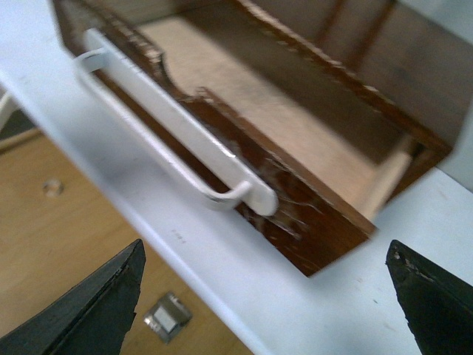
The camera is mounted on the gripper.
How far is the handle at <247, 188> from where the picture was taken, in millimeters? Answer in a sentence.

Relative to the camera, the handle at <247, 188> sits at a depth of 197 millimeters.

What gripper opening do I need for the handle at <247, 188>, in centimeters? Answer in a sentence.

In reality, the handle at <247, 188> is 3.8 centimeters wide.

